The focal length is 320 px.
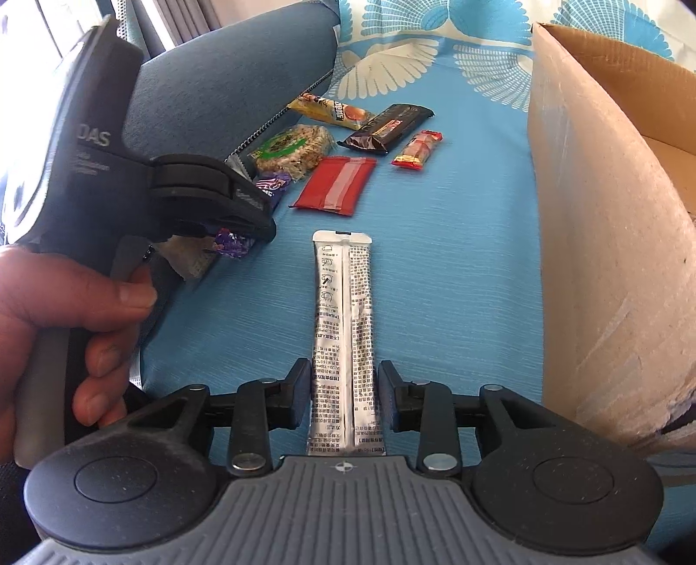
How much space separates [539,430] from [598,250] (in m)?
0.074

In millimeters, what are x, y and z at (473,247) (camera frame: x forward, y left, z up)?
(210, -88, 30)

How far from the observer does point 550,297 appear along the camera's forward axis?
0.161m

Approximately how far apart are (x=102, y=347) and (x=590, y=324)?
0.193 meters

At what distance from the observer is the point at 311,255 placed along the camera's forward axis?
239mm

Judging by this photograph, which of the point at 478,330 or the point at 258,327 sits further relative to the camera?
the point at 258,327

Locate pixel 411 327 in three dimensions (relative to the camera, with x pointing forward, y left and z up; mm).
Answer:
(185, -38, -21)

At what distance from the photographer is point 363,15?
1.240 ft

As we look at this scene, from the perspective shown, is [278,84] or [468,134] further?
[278,84]

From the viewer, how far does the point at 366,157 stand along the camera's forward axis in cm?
29.1

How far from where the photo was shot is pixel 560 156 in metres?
0.149

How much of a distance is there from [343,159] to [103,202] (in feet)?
0.781

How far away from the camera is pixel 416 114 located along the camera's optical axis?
1.036 ft

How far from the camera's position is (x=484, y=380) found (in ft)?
0.512

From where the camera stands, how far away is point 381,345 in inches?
7.12

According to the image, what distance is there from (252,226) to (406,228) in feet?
0.370

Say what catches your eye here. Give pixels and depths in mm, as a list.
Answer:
- silver stick sachet (344,330): 156 mm
- cardboard box (609,260): 81 mm

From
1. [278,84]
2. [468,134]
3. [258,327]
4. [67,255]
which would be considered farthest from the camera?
[278,84]
